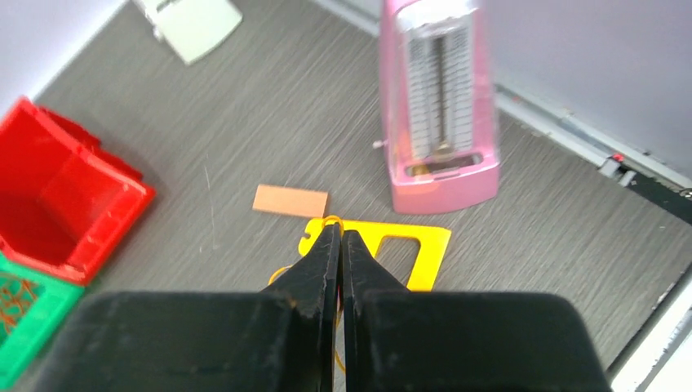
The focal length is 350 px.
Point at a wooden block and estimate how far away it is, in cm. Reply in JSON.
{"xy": [281, 200], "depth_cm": 34.5}
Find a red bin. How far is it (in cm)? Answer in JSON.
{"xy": [75, 196], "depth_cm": 42.8}
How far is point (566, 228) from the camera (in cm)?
29.0
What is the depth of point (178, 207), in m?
0.389
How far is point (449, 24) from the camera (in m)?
0.151
